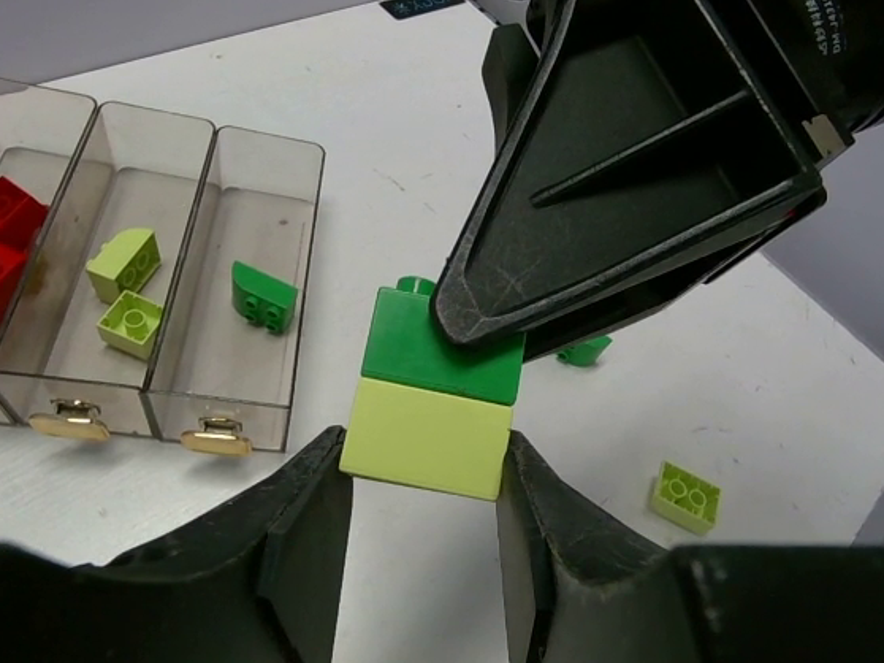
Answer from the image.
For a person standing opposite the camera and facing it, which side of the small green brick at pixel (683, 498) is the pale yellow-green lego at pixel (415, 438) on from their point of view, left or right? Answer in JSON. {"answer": "right"}
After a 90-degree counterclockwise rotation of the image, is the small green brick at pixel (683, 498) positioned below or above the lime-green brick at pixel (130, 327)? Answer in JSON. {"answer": "above"}
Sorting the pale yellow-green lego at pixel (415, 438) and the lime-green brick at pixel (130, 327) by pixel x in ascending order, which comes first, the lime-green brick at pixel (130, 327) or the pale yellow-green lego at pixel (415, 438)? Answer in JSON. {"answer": "the lime-green brick"}
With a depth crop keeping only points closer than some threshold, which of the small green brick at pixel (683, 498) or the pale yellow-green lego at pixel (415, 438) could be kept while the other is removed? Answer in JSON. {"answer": "the pale yellow-green lego"}
